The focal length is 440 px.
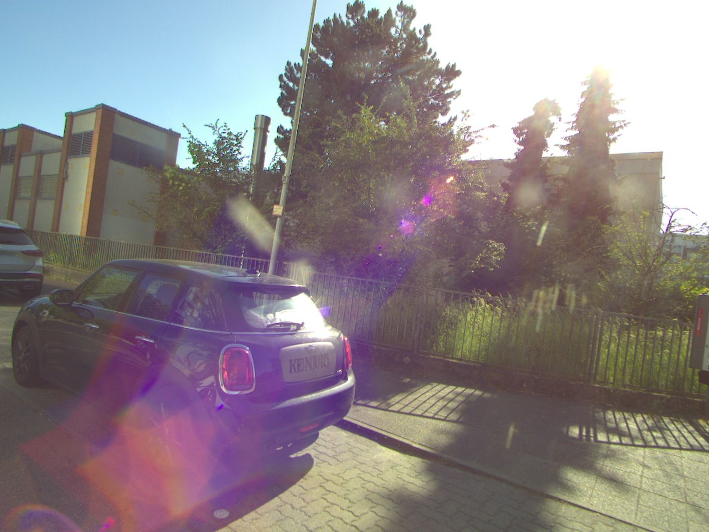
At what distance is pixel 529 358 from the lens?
722cm

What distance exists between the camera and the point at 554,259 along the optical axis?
47.1 feet

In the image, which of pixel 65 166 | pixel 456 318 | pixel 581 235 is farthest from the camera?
pixel 65 166

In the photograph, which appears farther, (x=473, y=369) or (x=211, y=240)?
(x=211, y=240)

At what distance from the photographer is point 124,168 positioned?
57.6 ft

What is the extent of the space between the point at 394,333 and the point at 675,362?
4561 millimetres

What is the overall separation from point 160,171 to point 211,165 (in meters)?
1.85

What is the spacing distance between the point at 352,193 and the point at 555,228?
7.49 m

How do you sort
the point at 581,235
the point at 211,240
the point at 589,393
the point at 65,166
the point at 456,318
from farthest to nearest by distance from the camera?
the point at 65,166 > the point at 211,240 > the point at 581,235 > the point at 456,318 > the point at 589,393

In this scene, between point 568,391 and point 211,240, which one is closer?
point 568,391

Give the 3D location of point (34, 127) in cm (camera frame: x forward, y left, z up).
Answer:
(2180, 1592, 661)

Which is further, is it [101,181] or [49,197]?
[49,197]

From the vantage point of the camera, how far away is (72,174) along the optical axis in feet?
58.7

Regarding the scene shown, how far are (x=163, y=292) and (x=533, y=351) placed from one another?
19.8ft

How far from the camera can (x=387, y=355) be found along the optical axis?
7.10 m

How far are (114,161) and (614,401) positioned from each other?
59.3 feet

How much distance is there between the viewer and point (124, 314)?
3.57 meters

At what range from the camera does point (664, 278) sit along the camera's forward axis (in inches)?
436

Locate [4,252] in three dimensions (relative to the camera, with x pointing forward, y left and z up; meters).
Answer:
(8.46, 6.82, 0.25)

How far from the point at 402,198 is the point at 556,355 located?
4.54 m

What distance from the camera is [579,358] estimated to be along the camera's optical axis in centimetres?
648

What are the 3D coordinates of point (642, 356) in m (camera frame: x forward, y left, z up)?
(7.23, -4.76, -1.44)

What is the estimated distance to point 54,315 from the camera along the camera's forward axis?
422 centimetres
